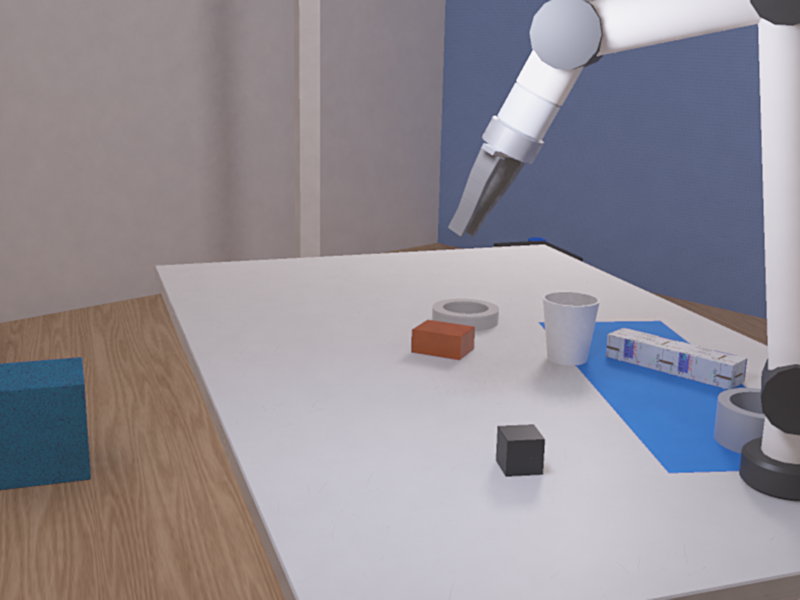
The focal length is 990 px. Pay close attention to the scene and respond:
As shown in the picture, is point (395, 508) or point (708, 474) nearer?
point (395, 508)

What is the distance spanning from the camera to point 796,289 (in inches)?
38.95

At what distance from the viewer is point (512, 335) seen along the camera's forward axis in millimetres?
1564

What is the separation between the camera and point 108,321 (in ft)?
13.763

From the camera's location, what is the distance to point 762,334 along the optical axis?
4.215 m

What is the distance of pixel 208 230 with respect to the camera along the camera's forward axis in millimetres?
4757

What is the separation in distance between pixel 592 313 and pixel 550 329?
0.064 metres

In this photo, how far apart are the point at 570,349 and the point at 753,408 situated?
0.950ft

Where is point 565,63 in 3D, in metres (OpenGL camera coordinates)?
(0.170, 0.243, -1.018)

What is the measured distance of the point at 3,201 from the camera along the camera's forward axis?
4.045 metres

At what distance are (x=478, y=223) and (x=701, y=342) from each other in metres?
0.591

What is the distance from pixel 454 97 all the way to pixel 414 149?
0.370m

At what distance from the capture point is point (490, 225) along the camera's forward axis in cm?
555.8

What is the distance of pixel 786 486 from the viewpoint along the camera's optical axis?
1.020 metres

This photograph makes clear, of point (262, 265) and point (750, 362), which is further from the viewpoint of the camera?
point (262, 265)

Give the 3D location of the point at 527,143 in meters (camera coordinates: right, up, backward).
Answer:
(0.136, 0.167, -1.058)

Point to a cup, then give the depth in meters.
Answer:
(569,326), 1.406 meters

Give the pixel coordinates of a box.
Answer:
(677, 358)

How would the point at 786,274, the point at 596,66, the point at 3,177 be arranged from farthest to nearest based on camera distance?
the point at 596,66
the point at 3,177
the point at 786,274
